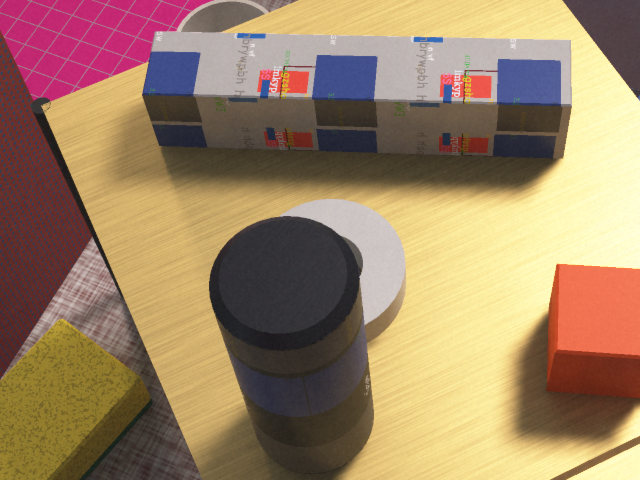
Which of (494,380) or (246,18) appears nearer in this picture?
(494,380)

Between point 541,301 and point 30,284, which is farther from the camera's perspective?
point 30,284

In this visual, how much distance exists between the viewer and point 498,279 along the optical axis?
566mm

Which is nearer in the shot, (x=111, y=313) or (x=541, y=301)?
(x=541, y=301)

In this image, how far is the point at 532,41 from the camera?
1.898ft

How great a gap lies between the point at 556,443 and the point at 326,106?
18.8cm

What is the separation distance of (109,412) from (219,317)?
0.337 m

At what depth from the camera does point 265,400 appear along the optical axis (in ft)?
1.506

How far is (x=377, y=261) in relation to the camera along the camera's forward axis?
0.554m

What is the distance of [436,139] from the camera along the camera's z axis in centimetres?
59.2

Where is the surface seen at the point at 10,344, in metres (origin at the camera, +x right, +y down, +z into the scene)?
(-0.384, 0.130, 1.512)

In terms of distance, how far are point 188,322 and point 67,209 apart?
99.4cm

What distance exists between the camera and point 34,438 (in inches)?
28.73

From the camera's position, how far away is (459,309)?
560 mm

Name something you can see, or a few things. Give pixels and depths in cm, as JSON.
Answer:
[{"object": "can", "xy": [296, 340], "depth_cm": 41.3}]

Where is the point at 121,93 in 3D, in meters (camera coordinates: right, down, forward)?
(-0.104, -0.077, 0.639)

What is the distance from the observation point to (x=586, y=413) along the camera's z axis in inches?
20.87

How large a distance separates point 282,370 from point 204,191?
0.636 feet
